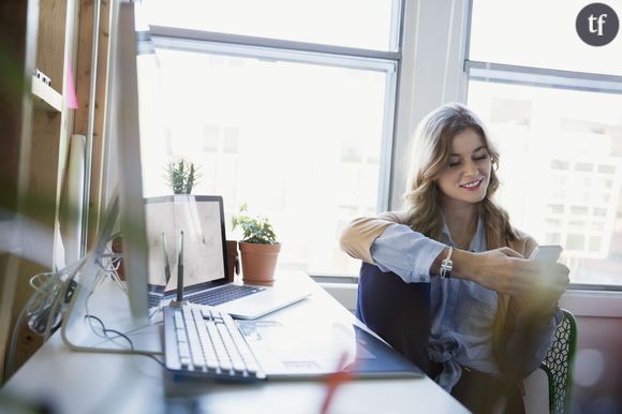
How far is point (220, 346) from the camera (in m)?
0.84
